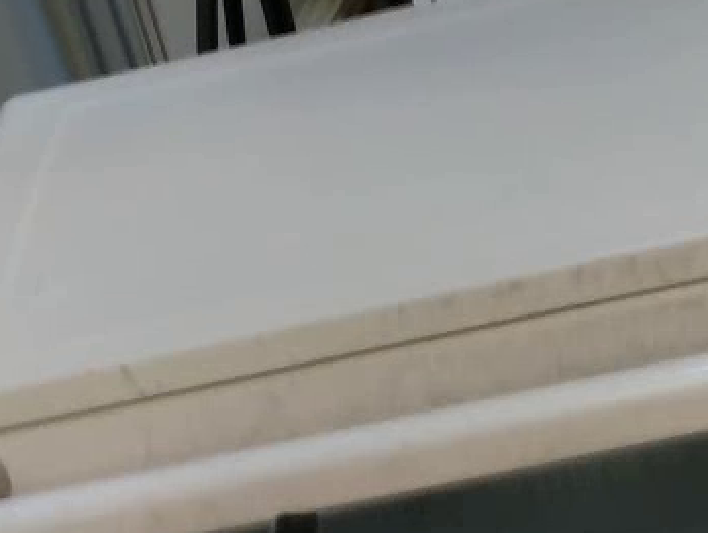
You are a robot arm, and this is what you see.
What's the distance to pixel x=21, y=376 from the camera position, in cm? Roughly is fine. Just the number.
44
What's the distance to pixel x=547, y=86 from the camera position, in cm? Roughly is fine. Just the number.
56
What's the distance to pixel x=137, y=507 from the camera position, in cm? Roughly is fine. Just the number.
40
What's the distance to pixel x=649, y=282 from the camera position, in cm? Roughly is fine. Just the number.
42
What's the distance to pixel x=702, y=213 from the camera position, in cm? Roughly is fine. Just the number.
43
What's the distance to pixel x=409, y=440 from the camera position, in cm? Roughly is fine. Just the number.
39
